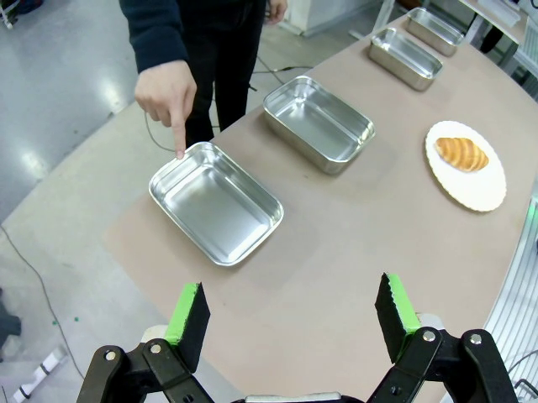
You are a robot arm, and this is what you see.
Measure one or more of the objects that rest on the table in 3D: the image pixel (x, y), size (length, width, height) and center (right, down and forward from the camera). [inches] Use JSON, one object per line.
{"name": "rectangular metal tray", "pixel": [223, 210], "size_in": [7.0, 5.0, 1.9], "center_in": [-3.2, 0.1, 18.1]}
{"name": "rectangular metal tray", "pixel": [328, 132], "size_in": [7.3, 5.6, 2.1], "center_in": [3.3, -5.5, 21.1]}

